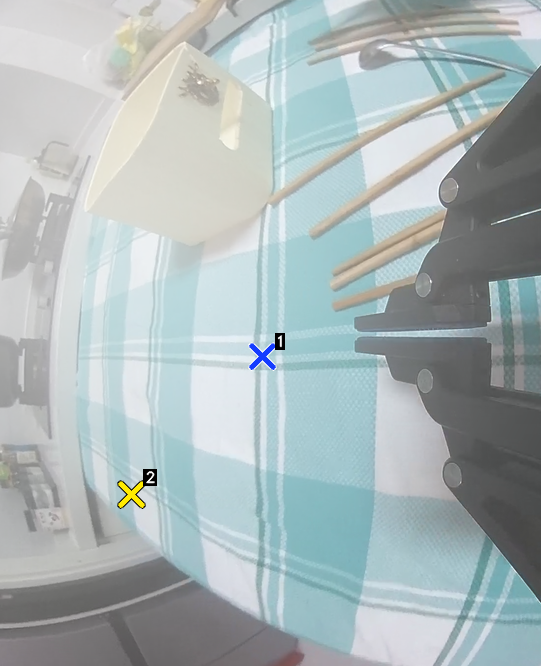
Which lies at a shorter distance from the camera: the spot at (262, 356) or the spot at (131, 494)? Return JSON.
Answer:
{"value": "spot at (262, 356)"}
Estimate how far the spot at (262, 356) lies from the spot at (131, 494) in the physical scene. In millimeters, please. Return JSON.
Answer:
{"value_mm": 327}
